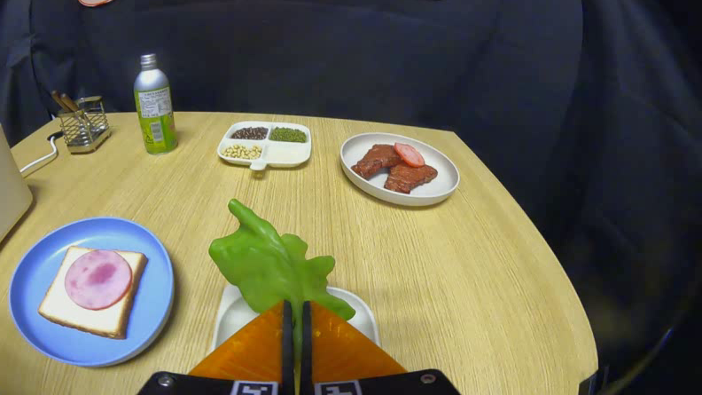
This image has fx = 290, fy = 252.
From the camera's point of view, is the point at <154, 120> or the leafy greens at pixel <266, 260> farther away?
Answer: point at <154, 120>
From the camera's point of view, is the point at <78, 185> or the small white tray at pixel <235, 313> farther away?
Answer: point at <78, 185>
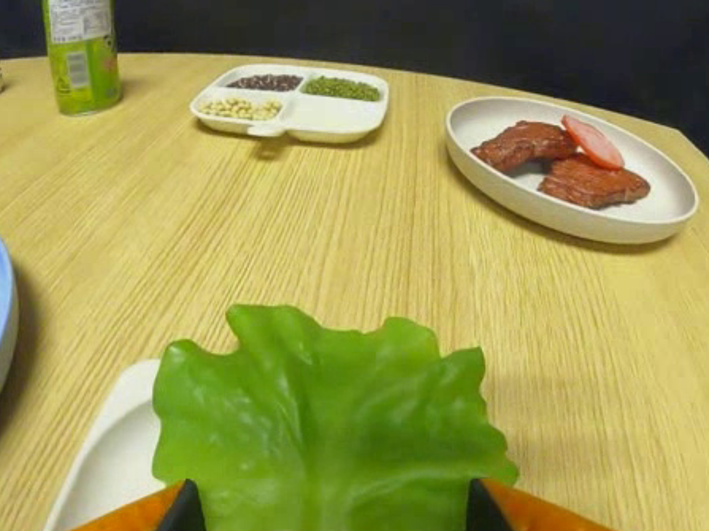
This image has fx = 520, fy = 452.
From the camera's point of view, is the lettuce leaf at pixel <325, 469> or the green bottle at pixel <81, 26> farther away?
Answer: green bottle
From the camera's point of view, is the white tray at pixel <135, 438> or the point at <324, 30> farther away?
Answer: point at <324, 30>
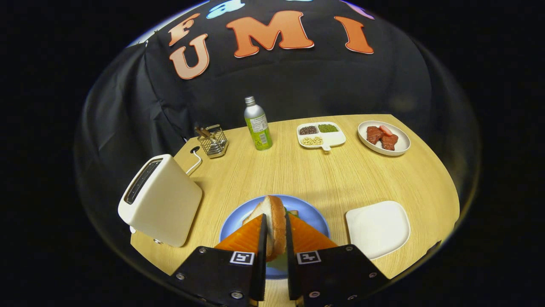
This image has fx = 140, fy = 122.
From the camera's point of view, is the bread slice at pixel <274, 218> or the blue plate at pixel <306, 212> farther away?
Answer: blue plate
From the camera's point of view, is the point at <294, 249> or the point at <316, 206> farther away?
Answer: point at <316, 206>
